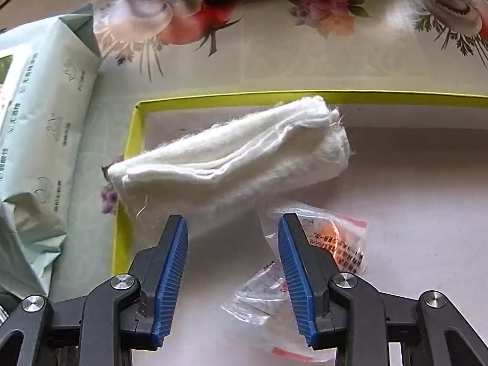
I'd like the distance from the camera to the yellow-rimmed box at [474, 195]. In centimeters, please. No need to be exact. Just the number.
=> 13
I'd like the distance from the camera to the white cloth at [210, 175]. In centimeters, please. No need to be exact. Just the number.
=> 12
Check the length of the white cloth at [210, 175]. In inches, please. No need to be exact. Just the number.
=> 4
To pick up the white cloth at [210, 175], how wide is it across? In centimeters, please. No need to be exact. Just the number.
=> 4
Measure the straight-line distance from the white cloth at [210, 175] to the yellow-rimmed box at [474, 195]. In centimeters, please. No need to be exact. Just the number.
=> 15
